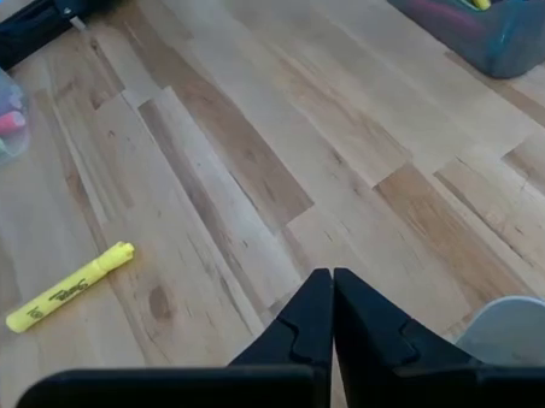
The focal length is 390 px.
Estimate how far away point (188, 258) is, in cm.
33.4
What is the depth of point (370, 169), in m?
0.326
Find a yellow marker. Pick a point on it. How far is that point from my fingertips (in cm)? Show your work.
Where the fingertips would meet: pixel (335, 284), depth ≈ 10.9 cm
Yellow marker: pixel (112, 259), depth ≈ 33.7 cm
Forward = object depth − fingertip depth = 33.7 − 10.9 = 22.8 cm
Right of the fingertips ≈ -17.1 cm
Down from the fingertips ≈ 1.7 cm
Straight-line distance = √(forward² + right² + down²) = √(22.8² + (-17.1)² + 1.7²) = 28.6 cm
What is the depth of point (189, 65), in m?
0.439
